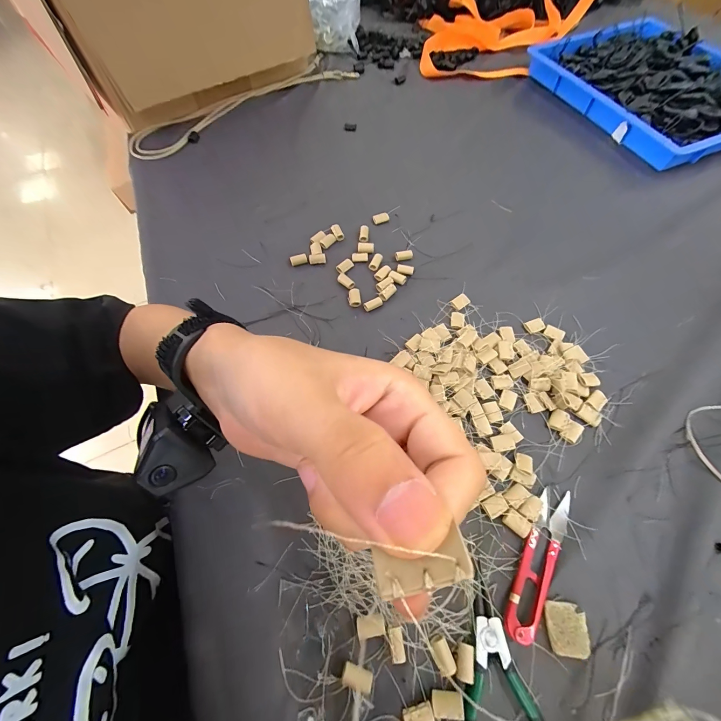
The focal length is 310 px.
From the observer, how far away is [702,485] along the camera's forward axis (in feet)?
0.90

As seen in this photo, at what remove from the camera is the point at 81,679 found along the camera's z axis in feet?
0.64

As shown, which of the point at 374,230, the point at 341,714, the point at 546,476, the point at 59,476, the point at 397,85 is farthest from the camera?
the point at 397,85

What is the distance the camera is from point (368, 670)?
8.64 inches

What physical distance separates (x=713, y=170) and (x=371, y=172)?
1.656ft

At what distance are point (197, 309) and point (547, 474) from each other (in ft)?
1.02

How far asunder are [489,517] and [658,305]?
30.9cm

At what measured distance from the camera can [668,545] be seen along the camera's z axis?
9.97 inches

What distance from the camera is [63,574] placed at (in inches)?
8.11

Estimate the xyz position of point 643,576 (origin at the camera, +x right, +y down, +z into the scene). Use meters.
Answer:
(0.220, 0.168, 0.242)

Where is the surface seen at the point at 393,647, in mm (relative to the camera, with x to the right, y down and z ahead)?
(24, 204, 222)

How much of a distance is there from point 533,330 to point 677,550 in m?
0.22

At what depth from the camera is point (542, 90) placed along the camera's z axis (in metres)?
0.57

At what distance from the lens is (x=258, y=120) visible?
0.61m

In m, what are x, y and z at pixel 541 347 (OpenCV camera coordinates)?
(0.196, -0.014, 0.337)

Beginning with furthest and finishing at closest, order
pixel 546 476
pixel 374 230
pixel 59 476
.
pixel 374 230
pixel 546 476
pixel 59 476

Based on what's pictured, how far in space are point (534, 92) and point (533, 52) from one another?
7.0 centimetres

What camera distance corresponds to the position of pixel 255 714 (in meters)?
0.21

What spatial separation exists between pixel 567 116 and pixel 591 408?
1.784 feet

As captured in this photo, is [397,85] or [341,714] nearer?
[341,714]

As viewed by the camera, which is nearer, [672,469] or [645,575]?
[645,575]

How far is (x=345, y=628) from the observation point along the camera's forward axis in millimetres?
232

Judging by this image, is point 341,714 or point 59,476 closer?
point 341,714
